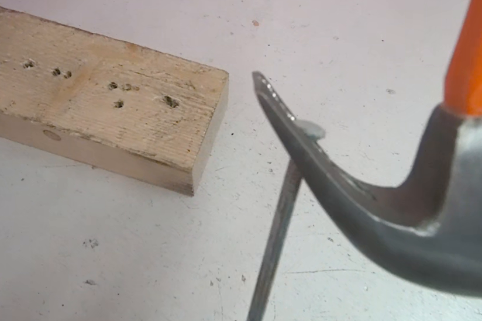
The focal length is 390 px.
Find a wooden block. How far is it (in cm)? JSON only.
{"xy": [109, 103], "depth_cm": 26.2}
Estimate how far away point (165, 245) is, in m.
0.255
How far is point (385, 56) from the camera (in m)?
0.361
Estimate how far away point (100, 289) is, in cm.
23.8
